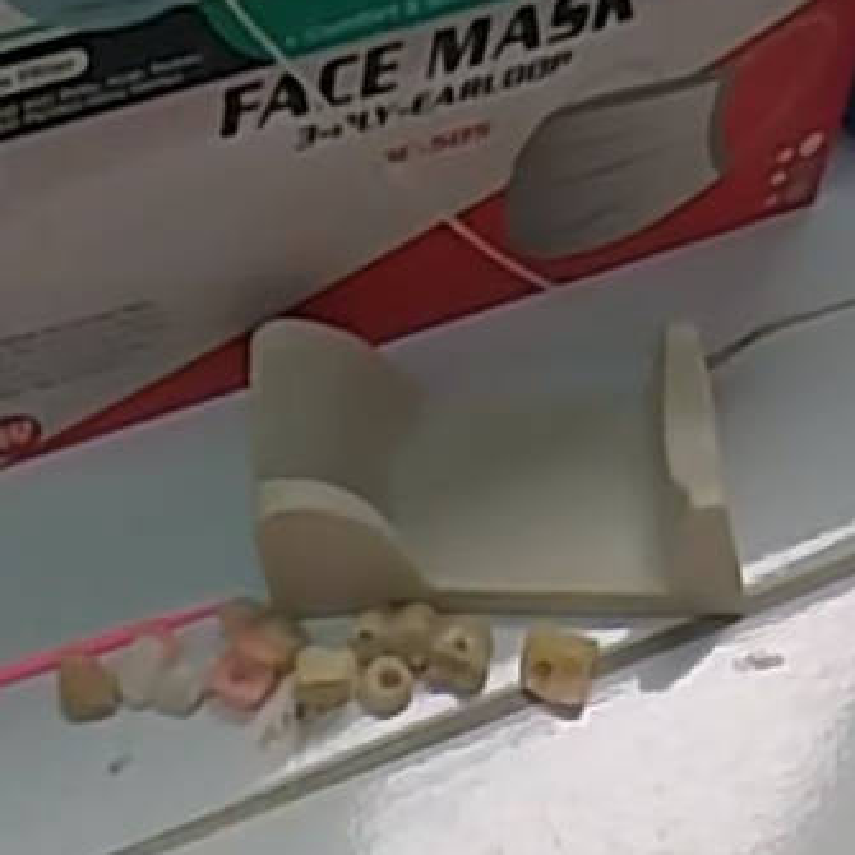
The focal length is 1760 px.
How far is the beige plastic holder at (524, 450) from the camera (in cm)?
33.1
